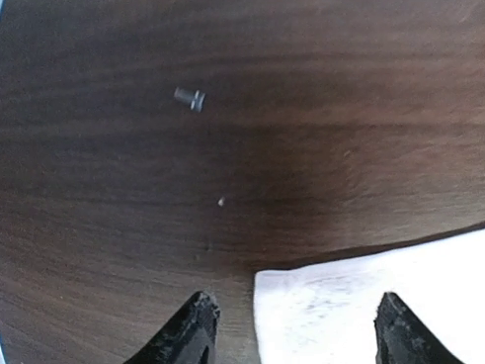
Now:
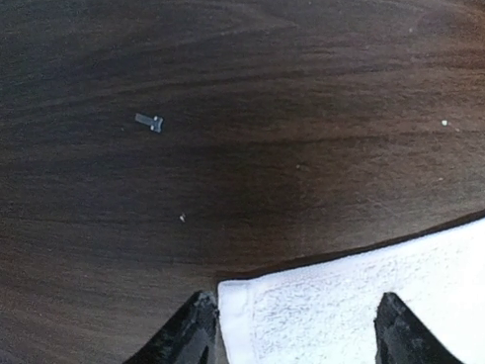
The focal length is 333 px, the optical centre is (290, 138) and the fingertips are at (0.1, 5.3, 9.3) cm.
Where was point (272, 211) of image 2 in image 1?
[317, 198]
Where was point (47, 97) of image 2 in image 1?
[80, 69]
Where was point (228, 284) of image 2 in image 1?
[266, 274]
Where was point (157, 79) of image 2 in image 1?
[199, 54]
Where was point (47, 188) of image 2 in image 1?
[75, 165]
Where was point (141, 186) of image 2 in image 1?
[178, 166]
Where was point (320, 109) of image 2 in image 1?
[373, 94]
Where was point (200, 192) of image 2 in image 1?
[241, 175]
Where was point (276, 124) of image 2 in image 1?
[326, 107]
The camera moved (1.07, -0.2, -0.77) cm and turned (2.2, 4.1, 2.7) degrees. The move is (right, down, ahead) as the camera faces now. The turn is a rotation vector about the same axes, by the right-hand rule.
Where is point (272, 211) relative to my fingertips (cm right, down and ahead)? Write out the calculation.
Match in image 1: (317, 198)
Lens distortion: small
With the camera's turn undone = (317, 198) rotated by (-2.2, -4.1, -2.7) degrees = (296, 210)
Parallax in x = 296 − 272 = 24 px
Pixels from centre = 296 − 290 = 6 px
Depth = (focal length × move right − pixels from centre × move ahead) ÷ parallax = (333 × 1.07 − 6 × (-0.77)) ÷ 24 = (356.31 − (-4.62)) ÷ 24 = 360.93 ÷ 24 = 15.0 cm
Right of the camera = (x − centre x) × depth ÷ focal length = (272 − 290) × 15.0 ÷ 333 = -0.8 cm
Down from the camera = (y − centre y) × depth ÷ focal length = (211 − 138) × 15.0 ÷ 333 = 3.3 cm
Offset = (right, down, depth) − fingertips = (-0.8, 3.3, 15.0) − (0.1, 5.3, 9.3) = (-0.9, -2.0, 5.7) cm
Would closing now pinch that exact spot? no
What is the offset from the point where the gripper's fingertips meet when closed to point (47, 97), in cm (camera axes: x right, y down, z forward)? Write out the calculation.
Match in image 1: (80, 69)
Lens distortion: too large to triangulate
Estimated depth ≈ 13.8 cm
Right of the camera ≈ -12.4 cm
Down from the camera ≈ -2.1 cm
Offset = (right, down, depth) − fingertips = (-12.4, -2.1, 13.8) − (0.1, 5.3, 9.3) = (-12.5, -7.4, 4.5) cm
Would closing now pinch that exact spot? no
